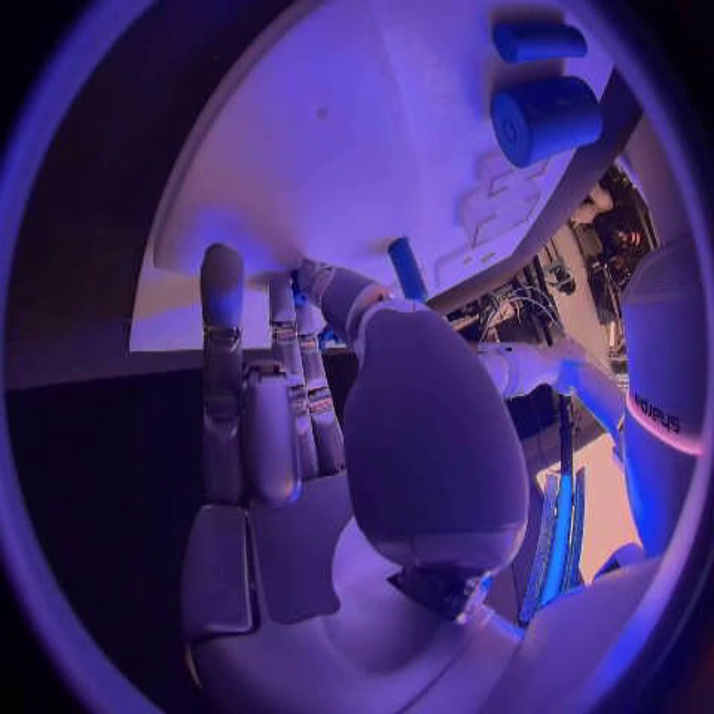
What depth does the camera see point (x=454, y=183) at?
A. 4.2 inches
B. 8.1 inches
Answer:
A
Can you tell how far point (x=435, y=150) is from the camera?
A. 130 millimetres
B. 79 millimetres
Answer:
B
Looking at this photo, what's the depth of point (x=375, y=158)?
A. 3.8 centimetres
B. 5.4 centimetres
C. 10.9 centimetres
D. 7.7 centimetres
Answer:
D
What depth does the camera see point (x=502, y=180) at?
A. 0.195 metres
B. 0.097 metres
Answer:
B
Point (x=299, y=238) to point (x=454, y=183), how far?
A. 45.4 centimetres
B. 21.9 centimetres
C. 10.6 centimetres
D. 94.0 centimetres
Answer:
C
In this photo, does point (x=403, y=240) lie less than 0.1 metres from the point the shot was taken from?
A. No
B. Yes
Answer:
A
